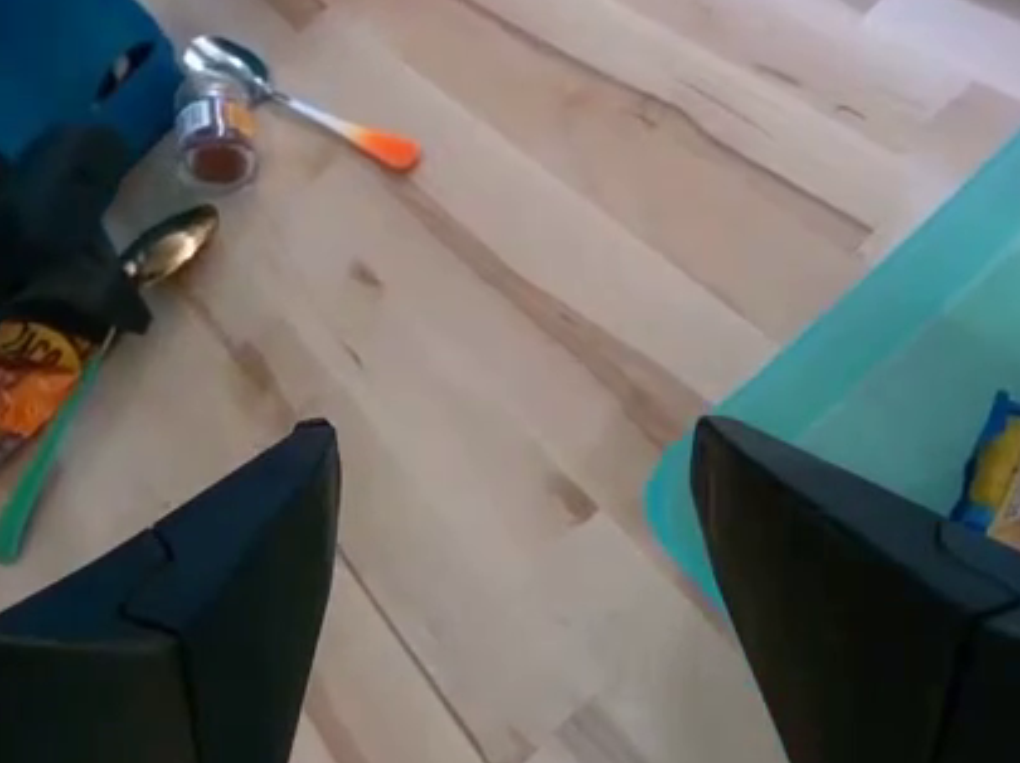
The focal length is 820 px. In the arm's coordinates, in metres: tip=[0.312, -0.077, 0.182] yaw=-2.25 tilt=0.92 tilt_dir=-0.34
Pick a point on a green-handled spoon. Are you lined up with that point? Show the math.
Green-handled spoon: at (31, 492)
Where the gripper would land if lowered straight down: (728, 641)
Error right in the picture ≈ -0.308 m
Error up in the picture ≈ 0.079 m
Picture right, in the arm's axes = (cos(yaw), sin(yaw)) = (cos(-2.25), sin(-2.25)) = (-0.628, -0.778)
Picture up, in the arm's axes = (-sin(yaw), cos(yaw)) = (0.778, -0.628)
Move = error right × picture right + error up × picture up = -0.308 × (-0.628, -0.778) + 0.079 × (0.778, -0.628) = (0.255, 0.190) m
Target = tip + move = (0.312, -0.077) + (0.255, 0.190) = (0.567, 0.113) m
Length of the move = √(0.255² + 0.190²) = 0.318 m
Lined up (within 0.02 m)? 0.318 ≥ 0.02, so no
